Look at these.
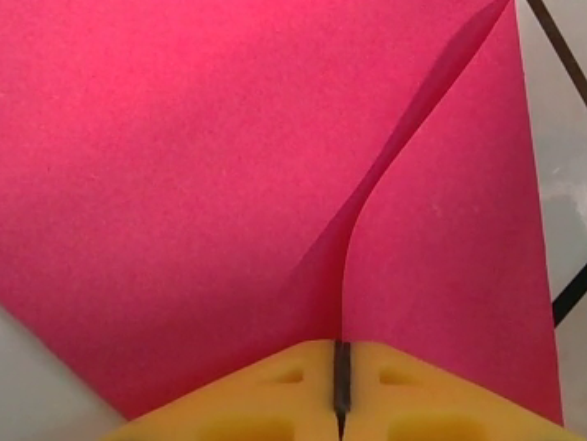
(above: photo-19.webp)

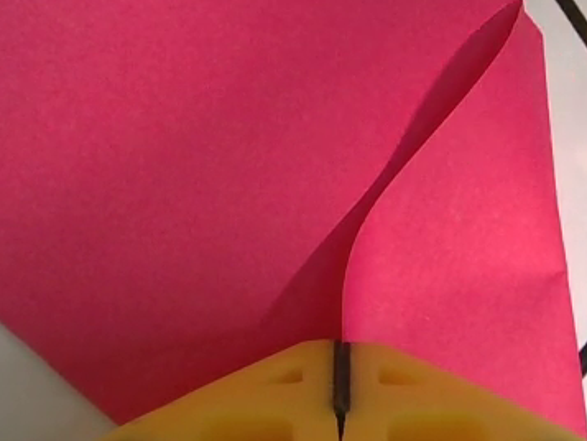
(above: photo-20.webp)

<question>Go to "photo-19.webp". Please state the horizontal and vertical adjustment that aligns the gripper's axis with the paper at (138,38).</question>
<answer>2.9 cm to the left, then 4.4 cm up</answer>
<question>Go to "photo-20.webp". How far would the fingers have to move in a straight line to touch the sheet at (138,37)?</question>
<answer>about 5.7 cm</answer>
